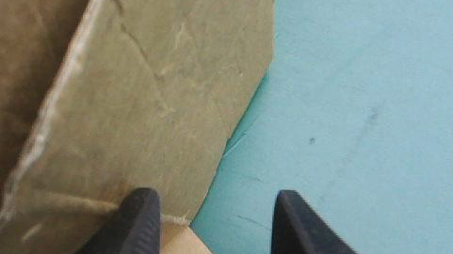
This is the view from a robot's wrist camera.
claw tip to the teal-green cover at [380, 38] distance (metres)	0.19
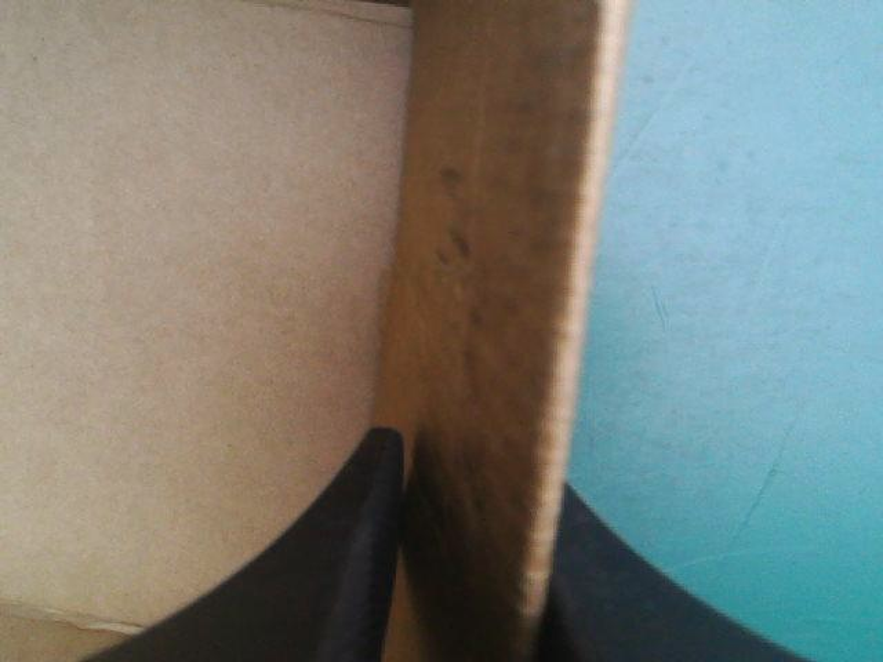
claw tip to the teal-green cover at [731, 276] distance (metres)	0.10
